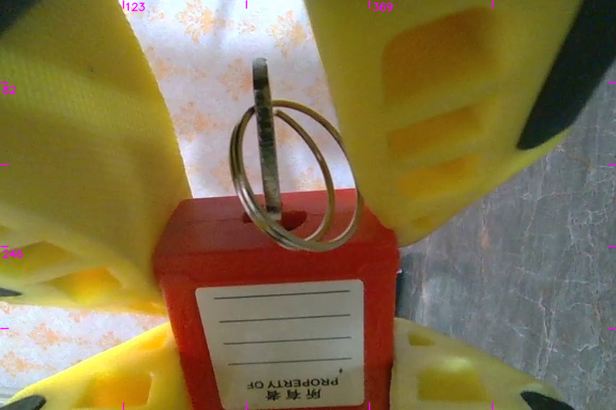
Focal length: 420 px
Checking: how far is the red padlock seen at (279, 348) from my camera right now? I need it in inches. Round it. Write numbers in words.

Three inches

